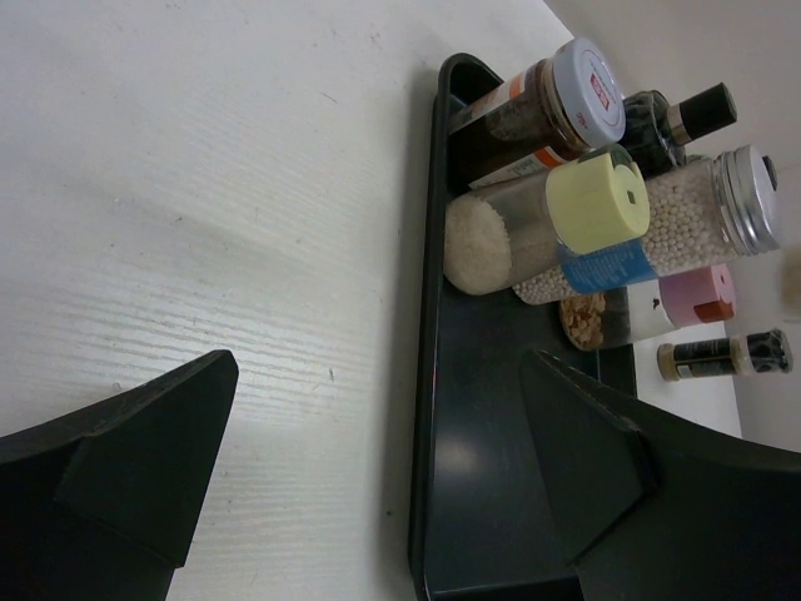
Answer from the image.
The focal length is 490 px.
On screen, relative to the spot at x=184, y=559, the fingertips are higher.
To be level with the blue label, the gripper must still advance 12.1 cm.
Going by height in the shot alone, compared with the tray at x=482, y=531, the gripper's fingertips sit higher.
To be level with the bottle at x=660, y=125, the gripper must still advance 18.6 cm.
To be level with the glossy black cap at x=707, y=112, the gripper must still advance 18.3 cm.
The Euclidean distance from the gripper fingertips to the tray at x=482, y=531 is 17.6 cm.
